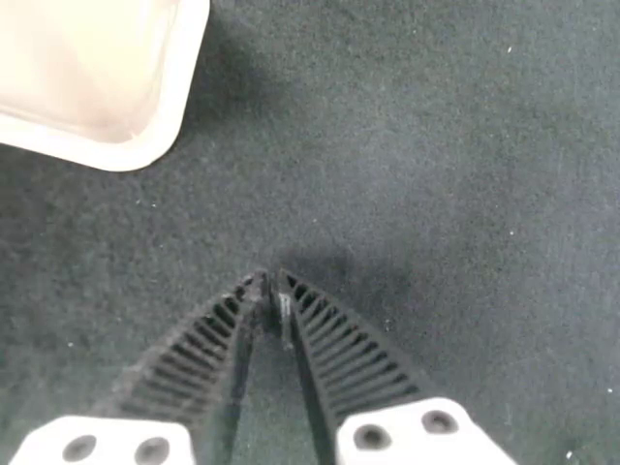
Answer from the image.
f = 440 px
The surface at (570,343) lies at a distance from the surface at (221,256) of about 5.1 inches.
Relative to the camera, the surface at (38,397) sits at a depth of 4.8 inches.
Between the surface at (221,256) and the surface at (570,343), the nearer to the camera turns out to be the surface at (221,256).
